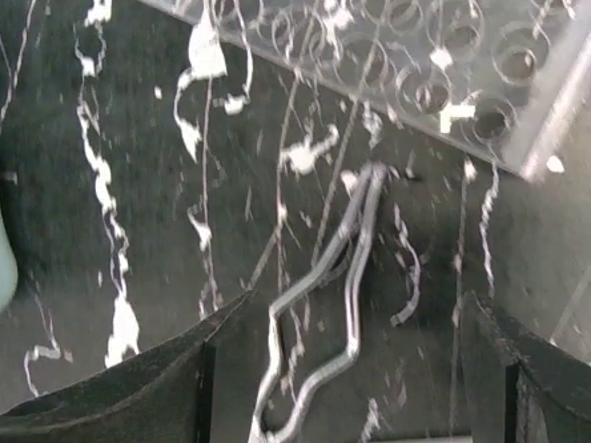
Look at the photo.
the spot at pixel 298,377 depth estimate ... 21.0 cm
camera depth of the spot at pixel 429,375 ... 19.4 cm
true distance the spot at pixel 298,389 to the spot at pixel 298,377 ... 0.5 cm
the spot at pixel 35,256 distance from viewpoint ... 24.0 cm
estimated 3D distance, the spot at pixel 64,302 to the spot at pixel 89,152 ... 6.0 cm
